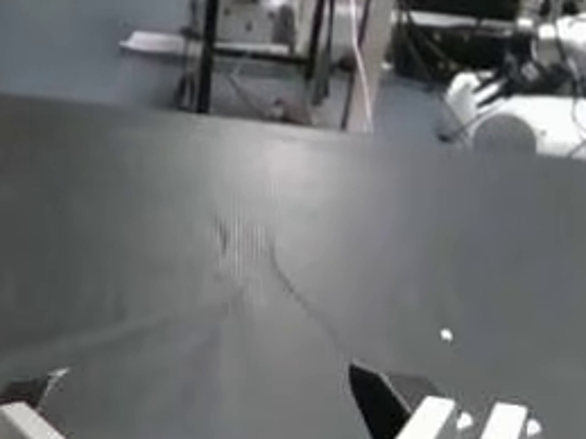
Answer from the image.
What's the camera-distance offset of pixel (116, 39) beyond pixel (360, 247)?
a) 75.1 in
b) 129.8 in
b)
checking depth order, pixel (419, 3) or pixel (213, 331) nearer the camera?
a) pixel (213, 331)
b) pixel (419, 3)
a)
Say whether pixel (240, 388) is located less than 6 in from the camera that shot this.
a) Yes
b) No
b)
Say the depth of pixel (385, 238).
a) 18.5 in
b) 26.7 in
a)
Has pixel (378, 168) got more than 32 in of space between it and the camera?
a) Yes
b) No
b)
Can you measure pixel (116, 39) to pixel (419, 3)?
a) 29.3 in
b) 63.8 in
b)
